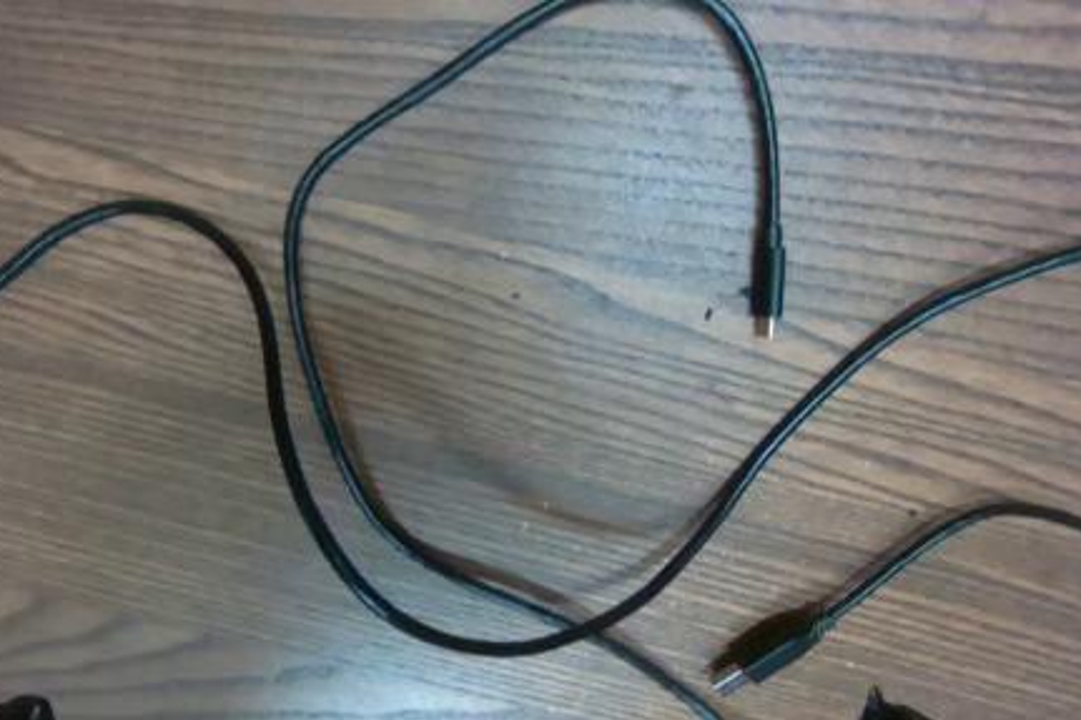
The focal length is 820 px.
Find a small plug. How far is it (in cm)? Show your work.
Location: (773, 643)
Opposite edges: (715, 683), (823, 610)
Span in the image = sqrt((823 - 715)**2 + (683 - 610)**2) = 130 px
Physical span ~ 4.7 cm
Depth = focal length * physical span / span in the image = 820 * 4.7 / 130 = 29.6 cm
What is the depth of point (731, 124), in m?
0.260
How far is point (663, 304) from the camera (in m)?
0.273
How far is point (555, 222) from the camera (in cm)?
26.8
